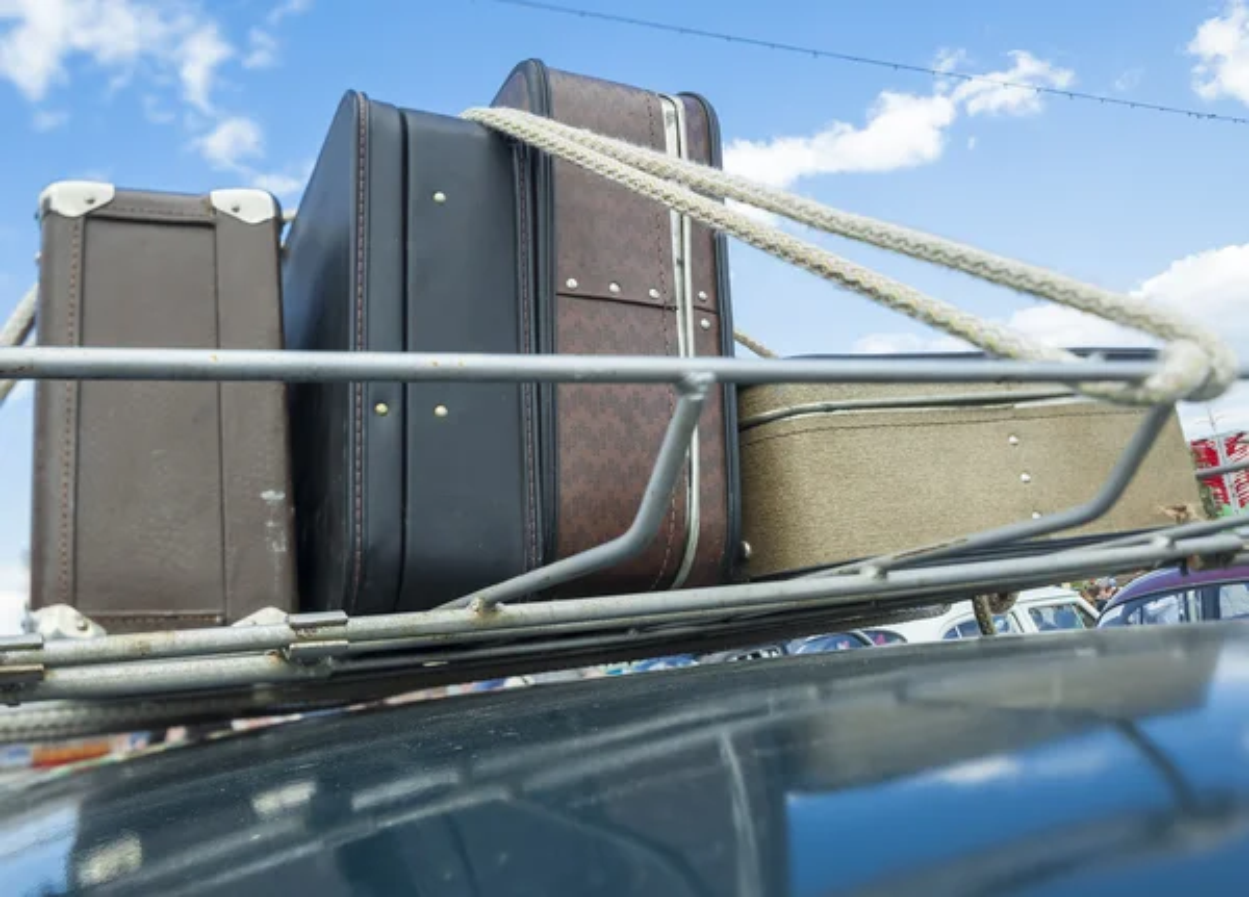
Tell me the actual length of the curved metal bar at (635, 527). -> Roughly 0.24 meters at its longest.
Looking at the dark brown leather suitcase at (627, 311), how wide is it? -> 0.19 meters
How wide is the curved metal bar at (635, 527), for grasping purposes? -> Just about 0.02 meters.
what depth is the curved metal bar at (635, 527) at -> The depth is 1.02 meters.
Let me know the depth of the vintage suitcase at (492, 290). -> Approximately 1.41 meters.
